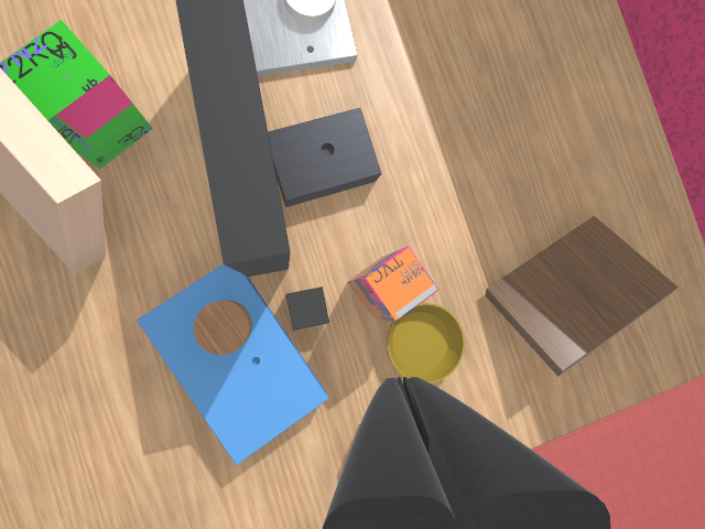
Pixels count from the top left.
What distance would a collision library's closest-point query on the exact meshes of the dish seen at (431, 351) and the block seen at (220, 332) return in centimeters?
5.3 centimetres.
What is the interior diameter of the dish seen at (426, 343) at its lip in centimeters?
5.7 centimetres.
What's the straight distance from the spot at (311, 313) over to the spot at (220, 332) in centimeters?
6.5 centimetres.
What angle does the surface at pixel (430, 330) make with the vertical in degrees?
90 degrees.
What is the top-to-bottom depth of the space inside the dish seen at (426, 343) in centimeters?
1.5 centimetres.
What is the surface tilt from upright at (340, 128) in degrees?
90 degrees.
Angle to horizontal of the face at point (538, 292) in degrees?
30 degrees.
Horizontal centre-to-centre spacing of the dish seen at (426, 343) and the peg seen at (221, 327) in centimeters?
14.5 centimetres.
